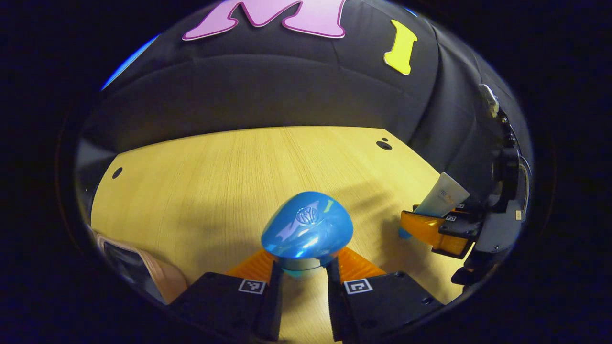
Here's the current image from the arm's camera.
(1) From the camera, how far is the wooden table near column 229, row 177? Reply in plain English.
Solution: 25.6 centimeters, roughly.
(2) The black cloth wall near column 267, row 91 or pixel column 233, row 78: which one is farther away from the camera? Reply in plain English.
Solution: The farther one is the black cloth wall near column 267, row 91.
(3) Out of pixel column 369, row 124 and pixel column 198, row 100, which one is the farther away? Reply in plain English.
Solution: Looks like pixel column 369, row 124.
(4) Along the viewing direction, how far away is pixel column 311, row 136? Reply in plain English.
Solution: Close to 41.3 centimeters.
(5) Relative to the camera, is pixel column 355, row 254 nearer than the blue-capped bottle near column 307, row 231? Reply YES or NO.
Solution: NO
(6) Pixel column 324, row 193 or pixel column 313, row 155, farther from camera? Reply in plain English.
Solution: My answer is pixel column 313, row 155.
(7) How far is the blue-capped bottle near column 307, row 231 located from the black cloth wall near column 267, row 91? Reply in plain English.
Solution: Roughly 36.5 centimeters in a straight line.
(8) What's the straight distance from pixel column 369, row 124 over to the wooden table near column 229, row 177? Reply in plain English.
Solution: Somewhere around 49.6 centimeters.
